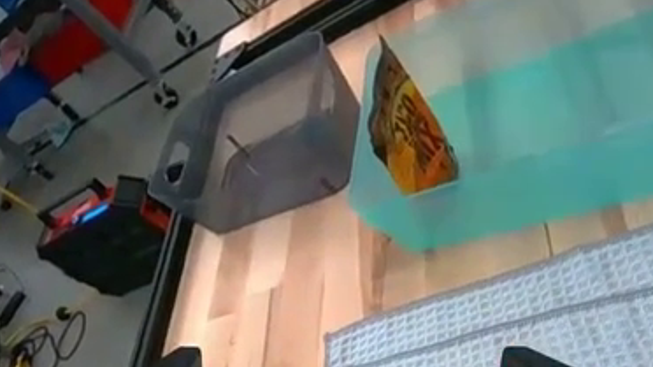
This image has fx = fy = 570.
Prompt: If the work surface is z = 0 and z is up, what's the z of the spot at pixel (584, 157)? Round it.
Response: 0.06 m

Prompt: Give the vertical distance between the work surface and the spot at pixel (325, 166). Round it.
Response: 0.03 m

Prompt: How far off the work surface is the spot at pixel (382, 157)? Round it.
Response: 0.08 m

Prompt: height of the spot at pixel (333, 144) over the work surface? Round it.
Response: 0.04 m

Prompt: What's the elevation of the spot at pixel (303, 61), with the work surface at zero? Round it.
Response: 0.06 m

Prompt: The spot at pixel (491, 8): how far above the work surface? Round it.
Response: 0.04 m

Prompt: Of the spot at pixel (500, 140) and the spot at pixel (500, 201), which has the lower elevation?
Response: the spot at pixel (500, 140)

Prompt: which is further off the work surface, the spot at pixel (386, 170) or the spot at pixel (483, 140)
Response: the spot at pixel (386, 170)

